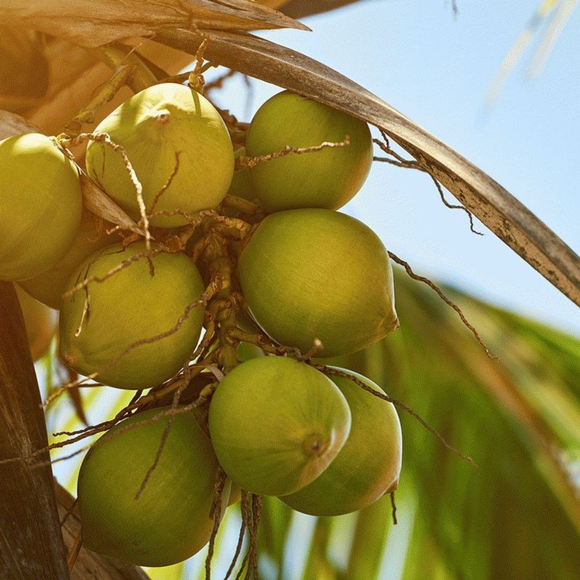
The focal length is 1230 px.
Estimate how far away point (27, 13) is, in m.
1.618
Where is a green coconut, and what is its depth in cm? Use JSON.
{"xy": [318, 281], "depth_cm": 150.1}
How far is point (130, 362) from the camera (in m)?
1.487
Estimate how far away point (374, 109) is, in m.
1.513
